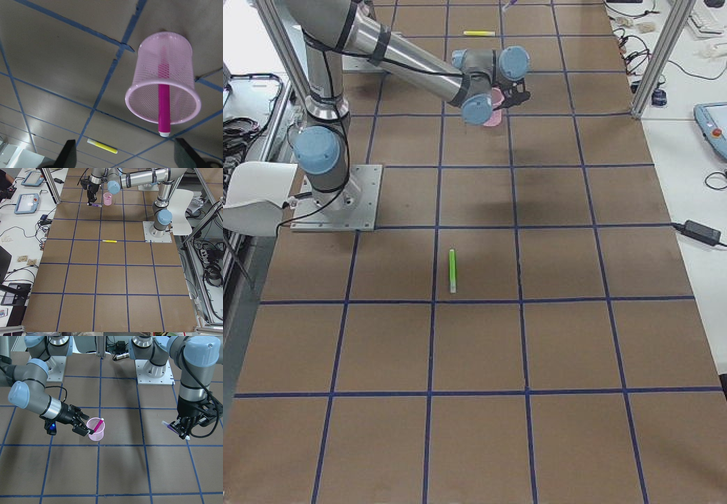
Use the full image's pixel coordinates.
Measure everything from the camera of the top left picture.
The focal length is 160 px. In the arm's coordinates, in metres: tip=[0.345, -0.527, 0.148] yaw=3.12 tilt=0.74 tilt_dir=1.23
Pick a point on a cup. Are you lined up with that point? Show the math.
Cup: pixel (150, 55)
Where the gripper would land if it went straight down: (145, 51)
Offset right in the image ≈ 0.009 m
Offset up in the image ≈ 0.028 m (measured parallel to the ground, though from here the point appears below the landing spot)
Image right, in the arm's axes = (cos(yaw), sin(yaw)) = (cos(3.12), sin(3.12)) = (-1.000, 0.022)
Image up, in the arm's axes = (-sin(yaw), cos(yaw)) = (-0.022, -1.000)
Move = offset right × image right + offset up × image up = 0.009 × (-1.000, 0.022) + 0.028 × (-0.022, -1.000) = (-0.010, -0.028) m
Target = tip + move = (0.345, -0.527) + (-0.010, -0.028) = (0.335, -0.555) m
Length of the move = √((-0.010)² + (-0.028)²) = 0.030 m
Lined up (within 0.02 m)? 0.030 ≥ 0.02, so no
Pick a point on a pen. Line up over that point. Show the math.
Pen: pixel (163, 104)
Where the gripper would land if it went straight down: (145, 51)
Offset right in the image ≈ 0.037 m
Offset up in the image ≈ -0.014 m
Image right, in the arm's axes = (cos(yaw), sin(yaw)) = (cos(3.12), sin(3.12)) = (-1.000, 0.022)
Image up, in the arm's axes = (-sin(yaw), cos(yaw)) = (-0.022, -1.000)
Move = offset right × image right + offset up × image up = 0.037 × (-1.000, 0.022) + (-0.014) × (-0.022, -1.000) = (-0.037, 0.015) m
Target = tip + move = (0.345, -0.527) + (-0.037, 0.015) = (0.308, -0.512) m
Length of the move = √((-0.037)² + 0.015²) = 0.040 m
Lined up already (within 0.02 m)? 0.040 ≥ 0.02, so no
